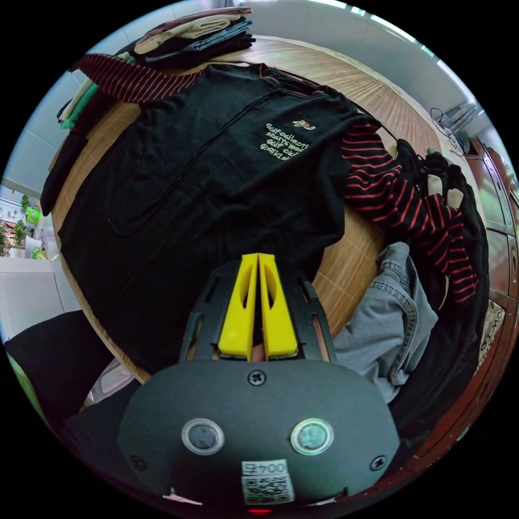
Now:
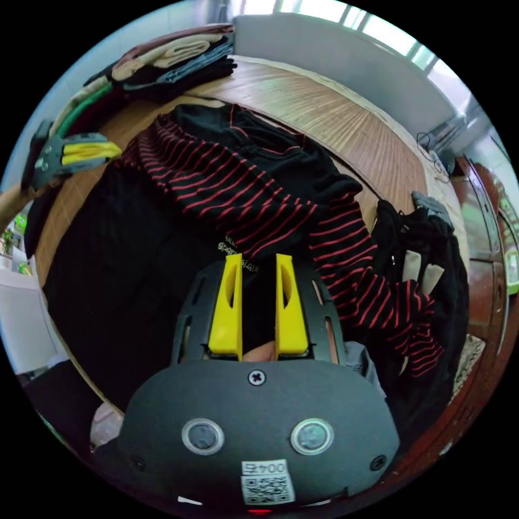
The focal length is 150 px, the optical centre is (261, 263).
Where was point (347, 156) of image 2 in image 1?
[364, 106]
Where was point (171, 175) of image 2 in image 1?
moved
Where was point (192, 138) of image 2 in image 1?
[226, 85]
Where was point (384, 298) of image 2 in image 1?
[417, 204]
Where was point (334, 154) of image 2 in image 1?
[353, 102]
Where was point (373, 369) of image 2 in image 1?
[419, 285]
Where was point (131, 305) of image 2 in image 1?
[161, 202]
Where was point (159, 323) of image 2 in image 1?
[192, 212]
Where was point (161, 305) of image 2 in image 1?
[197, 195]
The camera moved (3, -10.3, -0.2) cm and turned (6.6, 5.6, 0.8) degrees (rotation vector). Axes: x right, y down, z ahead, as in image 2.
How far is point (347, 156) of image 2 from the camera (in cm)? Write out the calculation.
Match in image 1: (364, 106)
Lens distortion: too large to triangulate
Estimated depth ≈ 20.9 cm
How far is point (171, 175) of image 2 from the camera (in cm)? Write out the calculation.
Match in image 1: it moved, so can't triangulate
Estimated depth ≈ 16.1 cm
